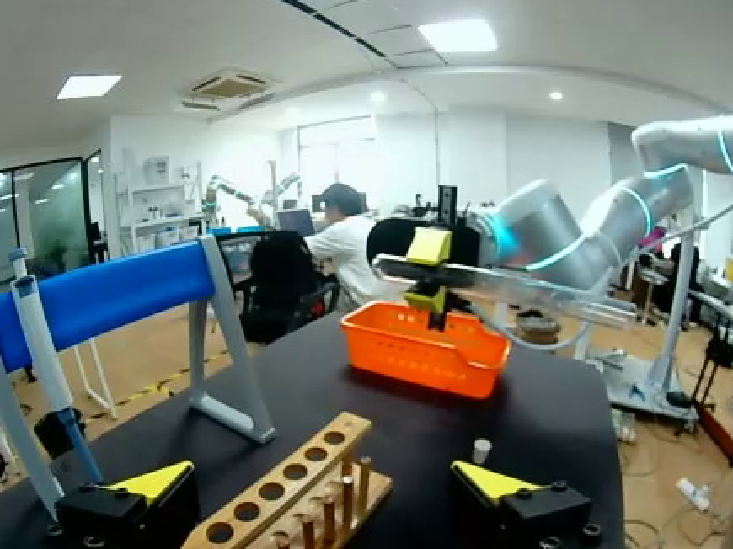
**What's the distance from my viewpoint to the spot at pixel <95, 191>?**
437.8 cm.

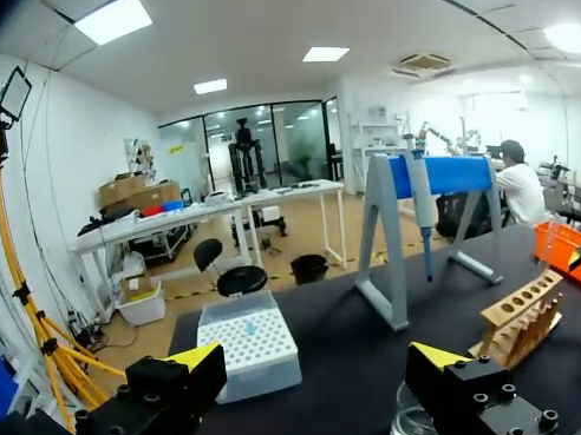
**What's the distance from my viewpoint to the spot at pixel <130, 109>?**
354.2 cm.

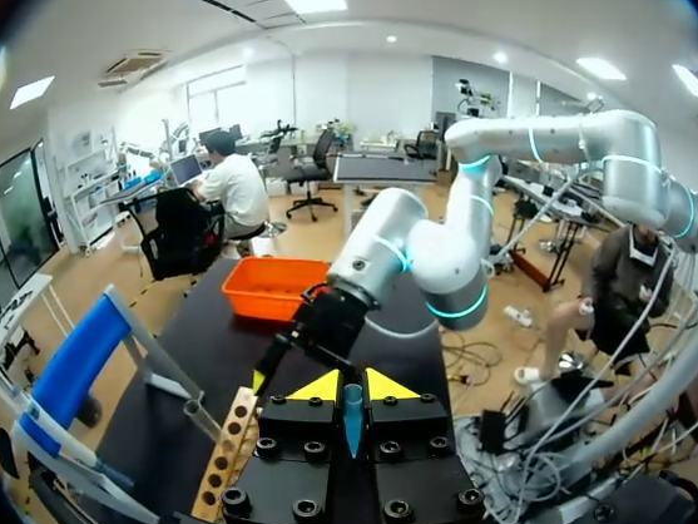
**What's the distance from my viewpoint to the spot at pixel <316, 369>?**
50.3 cm.

